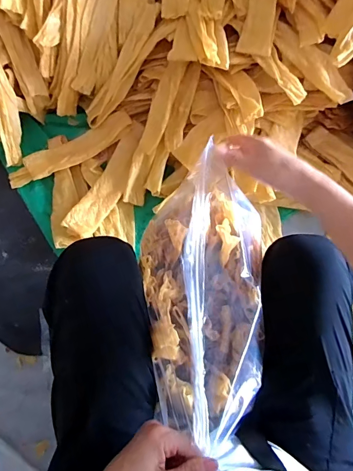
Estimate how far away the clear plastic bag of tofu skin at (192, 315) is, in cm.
47.1
